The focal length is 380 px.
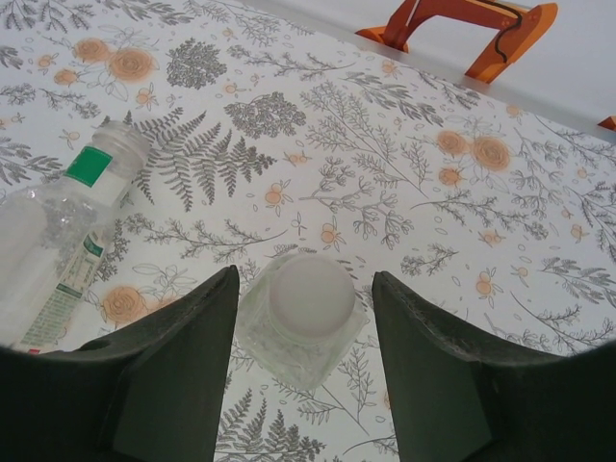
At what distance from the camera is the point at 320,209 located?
329mm

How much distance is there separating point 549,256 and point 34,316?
408mm

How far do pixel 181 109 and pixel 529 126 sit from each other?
35.3 centimetres

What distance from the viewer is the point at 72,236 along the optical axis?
26.3 cm

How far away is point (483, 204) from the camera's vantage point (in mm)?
352

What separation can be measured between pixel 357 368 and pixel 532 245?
0.198 meters

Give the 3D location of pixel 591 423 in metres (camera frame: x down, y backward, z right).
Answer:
(0.020, -0.039, 0.029)

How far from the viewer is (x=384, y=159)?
35.6 cm

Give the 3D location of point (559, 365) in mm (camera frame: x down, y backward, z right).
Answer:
(15, -42, 28)

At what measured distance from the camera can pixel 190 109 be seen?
1.149ft

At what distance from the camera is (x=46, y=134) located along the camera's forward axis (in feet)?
1.060

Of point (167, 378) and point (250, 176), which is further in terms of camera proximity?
point (250, 176)

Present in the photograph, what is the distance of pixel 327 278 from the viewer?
0.142 meters

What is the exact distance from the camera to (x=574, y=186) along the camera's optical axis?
37.3 centimetres

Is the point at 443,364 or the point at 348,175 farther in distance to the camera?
the point at 348,175

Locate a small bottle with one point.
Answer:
[288, 357]

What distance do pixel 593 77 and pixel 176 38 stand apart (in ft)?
1.414

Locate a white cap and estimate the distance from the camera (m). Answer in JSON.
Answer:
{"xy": [311, 293], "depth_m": 0.139}

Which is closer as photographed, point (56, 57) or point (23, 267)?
point (23, 267)
